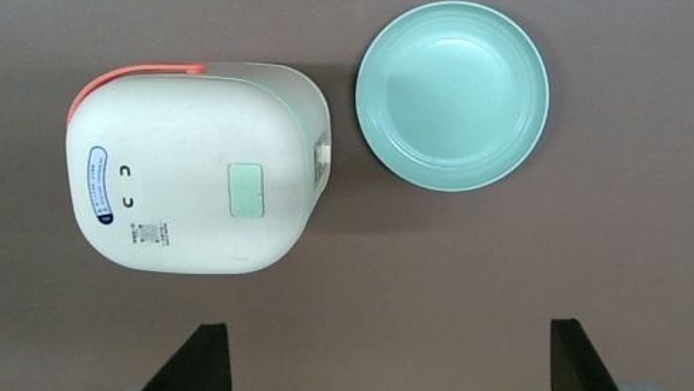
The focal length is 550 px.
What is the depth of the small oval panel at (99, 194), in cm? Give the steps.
Real size ≈ 6.0 cm
Opposite edges: (95, 147), (102, 222)
Size in the image = √((102 - 95)² + (222 - 147)²) = 75 px
Depth = focal length × real size / size in the image = 550 × 6.0 / 75 = 44.0 cm
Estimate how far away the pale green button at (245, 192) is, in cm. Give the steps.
Real size ≈ 4.4 cm
Opposite edges: (245, 163), (245, 218)
Size in the image = 218 - 163 = 55 px
Depth = focal length × real size / size in the image = 550 × 4.4 / 55 = 44.0 cm
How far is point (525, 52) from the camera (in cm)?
55.8
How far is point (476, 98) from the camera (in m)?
0.58
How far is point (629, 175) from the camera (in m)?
0.60
